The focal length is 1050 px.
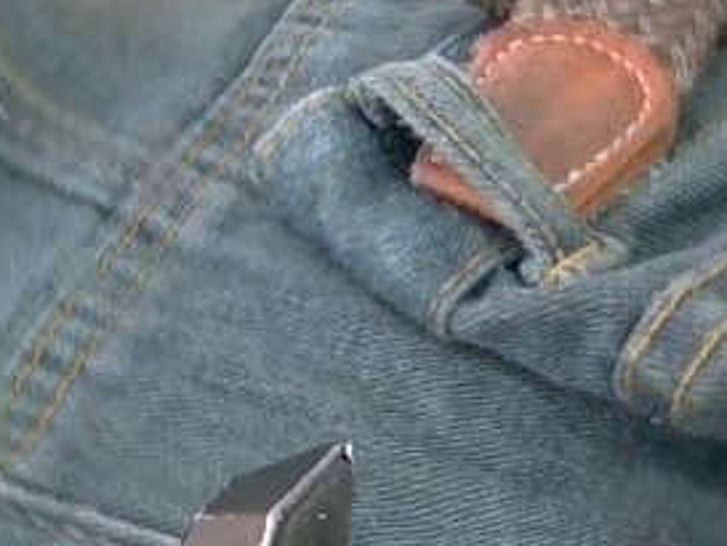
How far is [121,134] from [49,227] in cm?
2.2

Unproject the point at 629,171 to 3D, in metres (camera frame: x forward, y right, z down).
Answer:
(0.149, 0.037, -0.015)

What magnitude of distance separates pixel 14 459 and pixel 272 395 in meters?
0.034

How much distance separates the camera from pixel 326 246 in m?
0.158

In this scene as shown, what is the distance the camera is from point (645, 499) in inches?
5.07

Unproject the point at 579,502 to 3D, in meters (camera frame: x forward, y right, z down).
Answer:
(0.130, 0.027, 0.029)

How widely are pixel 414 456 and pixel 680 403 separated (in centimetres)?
3.7

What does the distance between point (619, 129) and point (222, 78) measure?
0.240 feet

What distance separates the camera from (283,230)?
16.4 centimetres

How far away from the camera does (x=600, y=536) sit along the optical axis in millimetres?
127

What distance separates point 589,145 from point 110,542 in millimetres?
84

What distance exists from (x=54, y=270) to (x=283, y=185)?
0.036 metres

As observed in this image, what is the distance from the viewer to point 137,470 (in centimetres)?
14.2

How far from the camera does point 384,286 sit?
0.150 metres

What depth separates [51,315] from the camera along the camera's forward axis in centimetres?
15.8

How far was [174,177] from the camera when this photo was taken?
6.89 inches

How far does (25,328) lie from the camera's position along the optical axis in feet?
0.516

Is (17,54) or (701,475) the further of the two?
(17,54)

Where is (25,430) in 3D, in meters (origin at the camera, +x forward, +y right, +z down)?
(0.145, -0.045, 0.021)
